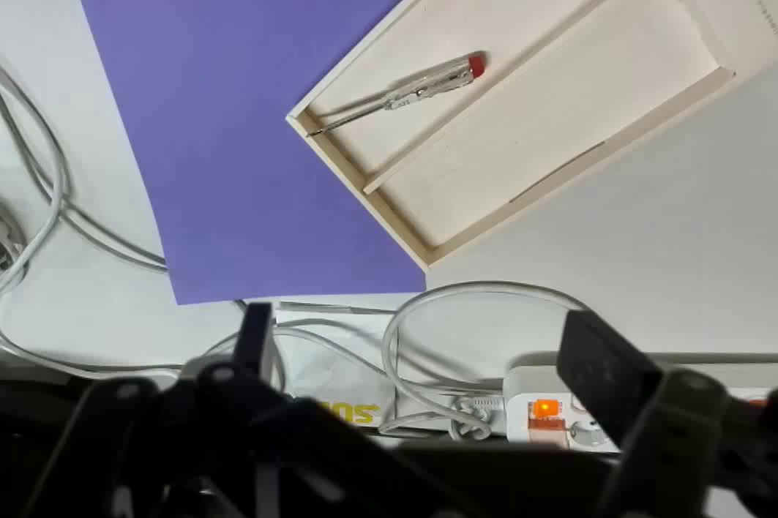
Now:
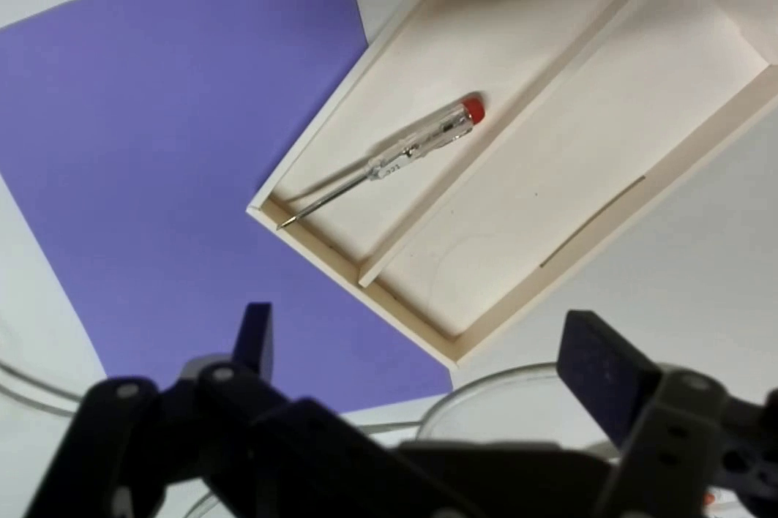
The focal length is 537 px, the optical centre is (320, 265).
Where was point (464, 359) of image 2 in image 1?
[435, 264]
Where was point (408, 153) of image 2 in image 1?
[417, 92]
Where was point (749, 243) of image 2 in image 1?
[680, 210]
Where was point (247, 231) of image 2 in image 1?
[283, 135]
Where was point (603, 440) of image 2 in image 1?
[537, 351]
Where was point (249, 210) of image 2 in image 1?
[287, 118]
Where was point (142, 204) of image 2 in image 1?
[205, 100]
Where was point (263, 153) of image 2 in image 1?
[306, 73]
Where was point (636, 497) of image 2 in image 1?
on the gripper
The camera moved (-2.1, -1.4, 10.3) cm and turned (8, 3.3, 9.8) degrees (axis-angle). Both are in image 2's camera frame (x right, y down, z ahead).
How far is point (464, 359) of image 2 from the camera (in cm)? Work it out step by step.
In image 1: (435, 264)
Lens distortion: small
Without the rotation = (435, 264) rotated by (-8, -3.3, -9.8) degrees = (408, 322)
Shift in x = 408 − 464 = -56 px
Pixels from centre = 408 − 320 = 88 px
Depth = (focal length × move right − pixels from centre × move ahead) ÷ shift = (537 × (-2.1) − 88 × 10.3) ÷ (-56) = (-1127.7 − 906.4) ÷ (-56) = -2034.1 ÷ (-56) = 36.3 cm
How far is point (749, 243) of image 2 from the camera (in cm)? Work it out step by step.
In image 1: (680, 210)
Lens distortion: small
Without the rotation = (680, 210) rotated by (-8, -3.3, -9.8) degrees = (626, 230)
Shift in x = 626 − 749 = -123 px
Pixels from centre = 626 − 320 = 306 px
Depth = (focal length × move right − pixels from centre × move ahead) ÷ shift = (537 × (-2.1) − 306 × 10.3) ÷ (-123) = (-1127.7 − 3151.8) ÷ (-123) = -4279.5 ÷ (-123) = 34.8 cm
